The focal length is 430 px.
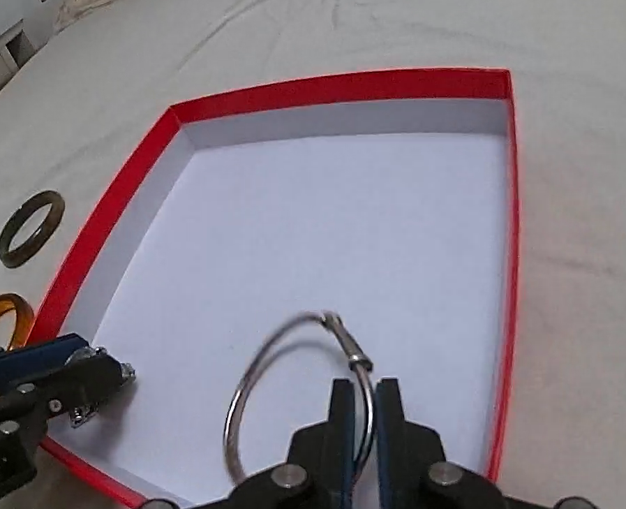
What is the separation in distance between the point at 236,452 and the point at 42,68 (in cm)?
104.4

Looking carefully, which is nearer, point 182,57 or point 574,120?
point 574,120

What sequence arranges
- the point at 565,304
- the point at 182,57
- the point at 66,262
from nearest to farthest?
the point at 565,304 → the point at 66,262 → the point at 182,57

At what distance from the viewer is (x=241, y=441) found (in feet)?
0.486

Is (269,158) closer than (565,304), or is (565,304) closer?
(565,304)

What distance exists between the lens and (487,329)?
0.465 ft

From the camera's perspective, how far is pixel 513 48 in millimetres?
277

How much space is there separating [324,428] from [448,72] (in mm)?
165

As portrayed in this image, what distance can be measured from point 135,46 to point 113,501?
626 mm

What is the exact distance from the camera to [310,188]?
217 mm

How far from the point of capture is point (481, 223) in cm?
17.1

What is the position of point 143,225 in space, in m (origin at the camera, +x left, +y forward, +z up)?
(0.101, 0.242, 0.018)

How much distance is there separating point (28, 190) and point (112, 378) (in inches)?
11.78

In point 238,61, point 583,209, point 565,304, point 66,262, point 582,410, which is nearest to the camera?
point 582,410

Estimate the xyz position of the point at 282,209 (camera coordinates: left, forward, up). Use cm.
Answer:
(1.5, 21.4, 2.2)

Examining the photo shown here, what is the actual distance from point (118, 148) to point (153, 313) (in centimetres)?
19.9

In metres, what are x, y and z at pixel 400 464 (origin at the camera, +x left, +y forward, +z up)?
(-0.018, 0.081, -0.044)

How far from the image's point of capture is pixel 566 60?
253mm

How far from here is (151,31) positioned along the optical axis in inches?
23.46

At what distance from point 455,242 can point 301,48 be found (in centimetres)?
27.0

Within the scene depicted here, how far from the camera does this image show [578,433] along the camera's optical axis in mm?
113

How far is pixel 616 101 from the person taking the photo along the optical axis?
0.693ft
